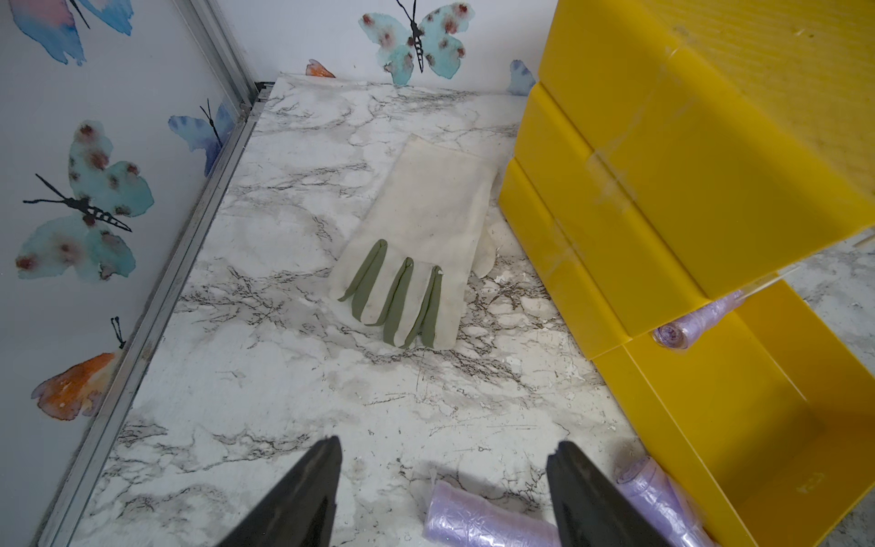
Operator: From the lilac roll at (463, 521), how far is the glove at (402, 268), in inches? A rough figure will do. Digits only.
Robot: 9
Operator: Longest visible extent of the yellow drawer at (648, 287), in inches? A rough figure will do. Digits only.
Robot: 8
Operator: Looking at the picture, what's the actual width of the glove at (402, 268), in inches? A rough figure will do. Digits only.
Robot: 5
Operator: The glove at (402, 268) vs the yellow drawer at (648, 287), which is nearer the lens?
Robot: yellow drawer
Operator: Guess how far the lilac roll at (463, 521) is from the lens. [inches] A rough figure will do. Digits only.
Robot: 9
